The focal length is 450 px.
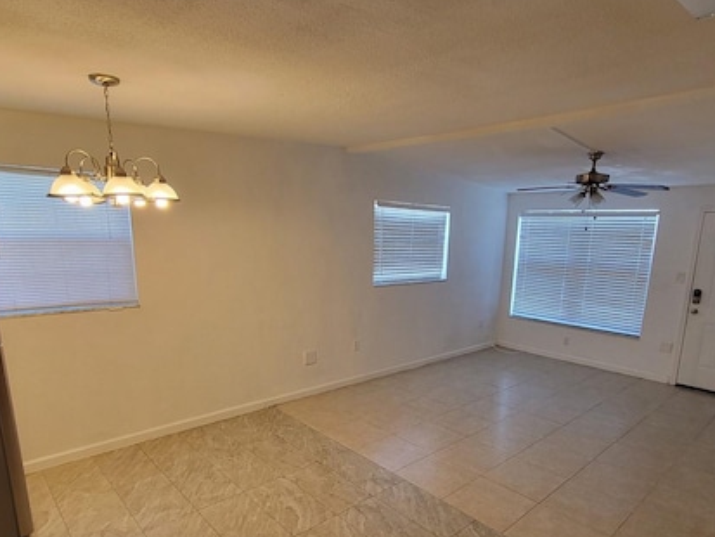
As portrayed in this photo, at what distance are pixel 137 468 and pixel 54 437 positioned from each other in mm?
583

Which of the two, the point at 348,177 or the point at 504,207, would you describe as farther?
the point at 504,207

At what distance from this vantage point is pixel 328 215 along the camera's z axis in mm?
4310

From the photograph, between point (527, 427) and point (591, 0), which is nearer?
point (591, 0)

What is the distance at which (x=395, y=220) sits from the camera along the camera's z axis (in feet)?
16.3

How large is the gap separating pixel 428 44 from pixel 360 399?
324cm

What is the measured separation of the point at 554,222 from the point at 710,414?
287 cm

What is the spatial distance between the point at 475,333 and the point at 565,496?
3543 millimetres

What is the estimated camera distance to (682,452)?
3.06 m

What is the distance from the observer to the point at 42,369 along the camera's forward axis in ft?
9.89

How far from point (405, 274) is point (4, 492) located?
12.6ft

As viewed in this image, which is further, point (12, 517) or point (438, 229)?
point (438, 229)

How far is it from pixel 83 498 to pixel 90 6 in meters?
2.57

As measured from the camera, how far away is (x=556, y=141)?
10.3 ft

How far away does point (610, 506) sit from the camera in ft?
7.95

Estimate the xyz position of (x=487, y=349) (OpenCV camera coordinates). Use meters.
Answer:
(1.88, 1.17, 6.13)

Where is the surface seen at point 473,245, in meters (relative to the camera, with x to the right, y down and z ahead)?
(1.55, -0.27, 5.83)

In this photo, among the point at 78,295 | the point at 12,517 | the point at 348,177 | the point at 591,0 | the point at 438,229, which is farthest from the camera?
the point at 438,229

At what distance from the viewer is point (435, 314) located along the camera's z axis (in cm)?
544

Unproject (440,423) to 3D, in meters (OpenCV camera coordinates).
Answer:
(0.73, 1.35, 3.66)

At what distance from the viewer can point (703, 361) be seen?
440 centimetres

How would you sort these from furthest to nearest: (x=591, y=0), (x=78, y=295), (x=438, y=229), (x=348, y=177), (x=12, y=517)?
(x=438, y=229)
(x=348, y=177)
(x=78, y=295)
(x=12, y=517)
(x=591, y=0)

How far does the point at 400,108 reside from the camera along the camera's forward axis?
274cm
